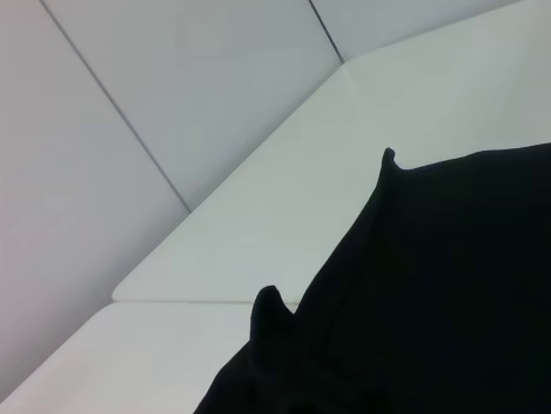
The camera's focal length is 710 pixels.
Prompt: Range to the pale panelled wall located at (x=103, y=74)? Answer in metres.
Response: about 0.931 m

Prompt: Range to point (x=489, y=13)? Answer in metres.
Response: about 0.995 m

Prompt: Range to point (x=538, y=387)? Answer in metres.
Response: about 0.391 m

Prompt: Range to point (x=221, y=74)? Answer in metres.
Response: about 1.044 m

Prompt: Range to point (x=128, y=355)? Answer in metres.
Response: about 0.713 m

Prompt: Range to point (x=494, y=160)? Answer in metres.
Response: about 0.629 m

